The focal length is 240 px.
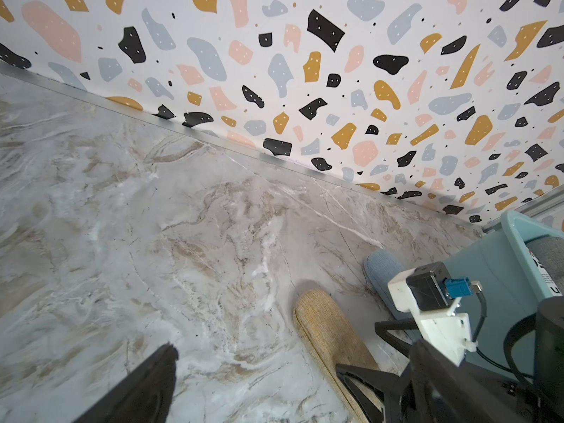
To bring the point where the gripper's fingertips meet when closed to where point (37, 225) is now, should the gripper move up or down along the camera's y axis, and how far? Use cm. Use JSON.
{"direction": "up", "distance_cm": 4.0}

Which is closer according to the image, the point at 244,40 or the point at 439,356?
the point at 439,356

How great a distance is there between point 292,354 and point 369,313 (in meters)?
0.14

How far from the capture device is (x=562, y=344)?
13.2 cm

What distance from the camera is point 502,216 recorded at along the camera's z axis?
31.5 cm

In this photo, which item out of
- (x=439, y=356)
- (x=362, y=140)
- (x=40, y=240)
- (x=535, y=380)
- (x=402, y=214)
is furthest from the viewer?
(x=402, y=214)

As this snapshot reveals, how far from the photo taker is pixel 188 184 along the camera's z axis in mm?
356

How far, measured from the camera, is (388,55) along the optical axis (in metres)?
0.34

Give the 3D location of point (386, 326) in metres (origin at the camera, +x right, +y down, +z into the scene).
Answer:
(0.139, 0.143, 0.302)

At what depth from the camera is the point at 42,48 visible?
0.35 metres

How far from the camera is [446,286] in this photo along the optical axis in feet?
0.64

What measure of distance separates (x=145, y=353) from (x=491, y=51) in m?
0.56

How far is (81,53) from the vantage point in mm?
350

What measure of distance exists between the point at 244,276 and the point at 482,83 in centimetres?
45.8

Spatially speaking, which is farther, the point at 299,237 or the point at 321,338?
the point at 299,237

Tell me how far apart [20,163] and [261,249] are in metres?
0.29

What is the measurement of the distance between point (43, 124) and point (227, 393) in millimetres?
383

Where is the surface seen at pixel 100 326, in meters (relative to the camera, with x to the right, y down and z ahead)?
(-0.177, 0.106, 0.237)

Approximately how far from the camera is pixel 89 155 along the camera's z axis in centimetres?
32.2

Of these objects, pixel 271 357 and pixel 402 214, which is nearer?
pixel 271 357

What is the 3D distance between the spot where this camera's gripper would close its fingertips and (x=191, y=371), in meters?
0.20

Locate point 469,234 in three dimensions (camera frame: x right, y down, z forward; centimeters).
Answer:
(48.6, 5.8, 59.1)

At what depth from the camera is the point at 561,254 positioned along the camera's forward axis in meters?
0.32

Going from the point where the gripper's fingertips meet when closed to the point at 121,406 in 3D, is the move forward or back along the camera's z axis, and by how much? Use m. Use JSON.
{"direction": "back", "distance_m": 0.028}

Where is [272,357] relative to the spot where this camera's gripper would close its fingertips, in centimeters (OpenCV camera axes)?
(-1.5, 11.0, 18.4)

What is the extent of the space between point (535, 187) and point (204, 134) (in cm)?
75.6

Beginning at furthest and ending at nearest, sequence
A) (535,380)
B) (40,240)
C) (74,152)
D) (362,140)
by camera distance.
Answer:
(362,140) → (74,152) → (40,240) → (535,380)
